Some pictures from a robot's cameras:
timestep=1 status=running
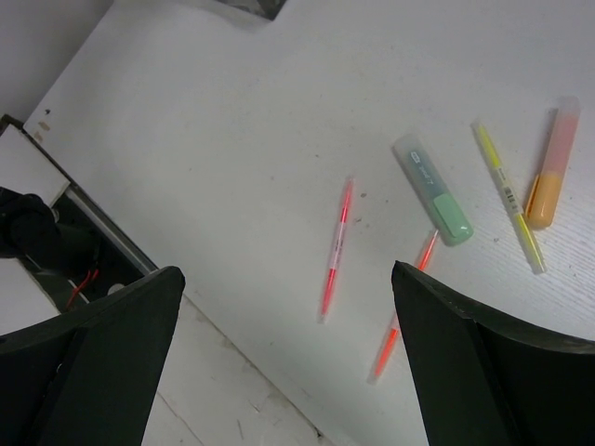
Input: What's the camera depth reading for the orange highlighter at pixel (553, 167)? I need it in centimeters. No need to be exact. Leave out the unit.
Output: 31
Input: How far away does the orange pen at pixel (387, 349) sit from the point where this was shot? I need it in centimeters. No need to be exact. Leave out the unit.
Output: 34
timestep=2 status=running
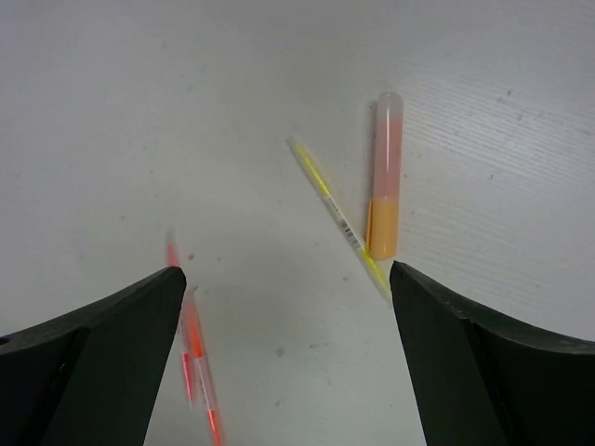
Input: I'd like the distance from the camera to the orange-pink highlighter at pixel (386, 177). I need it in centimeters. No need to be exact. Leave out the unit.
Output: 26
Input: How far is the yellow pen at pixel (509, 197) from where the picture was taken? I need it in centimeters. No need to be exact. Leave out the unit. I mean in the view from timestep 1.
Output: 33
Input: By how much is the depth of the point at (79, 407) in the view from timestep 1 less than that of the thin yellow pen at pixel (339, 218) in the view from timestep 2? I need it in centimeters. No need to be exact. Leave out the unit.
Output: 20
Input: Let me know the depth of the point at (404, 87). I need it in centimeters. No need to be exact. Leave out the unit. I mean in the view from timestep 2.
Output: 27
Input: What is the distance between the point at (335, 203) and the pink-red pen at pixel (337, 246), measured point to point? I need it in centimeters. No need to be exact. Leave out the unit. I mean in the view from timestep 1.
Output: 5
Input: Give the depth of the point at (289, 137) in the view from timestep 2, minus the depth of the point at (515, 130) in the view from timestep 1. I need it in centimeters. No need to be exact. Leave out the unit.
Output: -6
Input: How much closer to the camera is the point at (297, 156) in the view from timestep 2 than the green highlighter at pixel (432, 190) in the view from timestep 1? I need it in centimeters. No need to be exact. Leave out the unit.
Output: 6
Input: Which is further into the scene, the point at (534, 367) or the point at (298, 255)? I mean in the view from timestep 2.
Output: point at (298, 255)
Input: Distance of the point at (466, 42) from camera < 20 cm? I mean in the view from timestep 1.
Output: No.
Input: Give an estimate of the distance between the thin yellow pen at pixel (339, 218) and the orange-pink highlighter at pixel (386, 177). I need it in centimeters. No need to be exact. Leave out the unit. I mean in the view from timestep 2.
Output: 5
